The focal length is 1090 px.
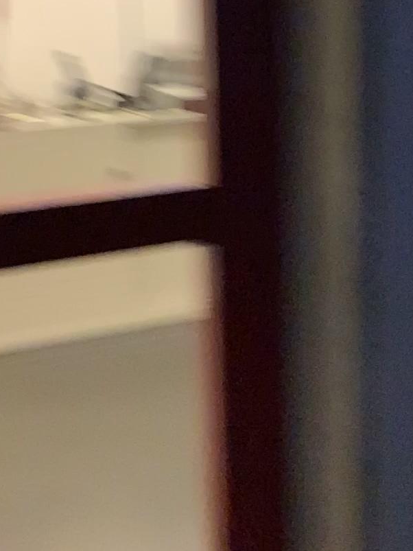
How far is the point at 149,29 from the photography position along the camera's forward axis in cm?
427

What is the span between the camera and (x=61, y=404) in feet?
11.1

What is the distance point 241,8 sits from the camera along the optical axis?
1563mm

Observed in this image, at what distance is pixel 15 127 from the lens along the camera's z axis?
12.8ft

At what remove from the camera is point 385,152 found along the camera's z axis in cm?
163

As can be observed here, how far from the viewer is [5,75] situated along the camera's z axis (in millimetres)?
4108

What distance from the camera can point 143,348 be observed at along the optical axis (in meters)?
3.72

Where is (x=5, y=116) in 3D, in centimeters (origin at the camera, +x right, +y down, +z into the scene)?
(-72, -57, 393)

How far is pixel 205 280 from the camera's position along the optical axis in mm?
1703

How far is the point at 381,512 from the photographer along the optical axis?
1.84 m

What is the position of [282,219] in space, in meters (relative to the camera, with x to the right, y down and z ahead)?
(0.11, -0.08, 1.64)

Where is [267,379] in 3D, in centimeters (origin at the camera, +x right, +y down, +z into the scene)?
(10, 16, 176)
